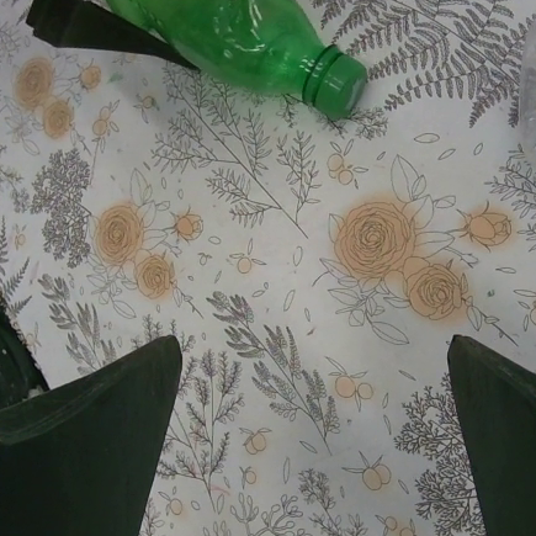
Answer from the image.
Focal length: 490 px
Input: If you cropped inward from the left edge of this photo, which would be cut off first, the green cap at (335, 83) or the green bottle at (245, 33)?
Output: the green bottle
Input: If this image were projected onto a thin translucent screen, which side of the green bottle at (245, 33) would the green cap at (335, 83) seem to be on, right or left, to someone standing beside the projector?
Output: right
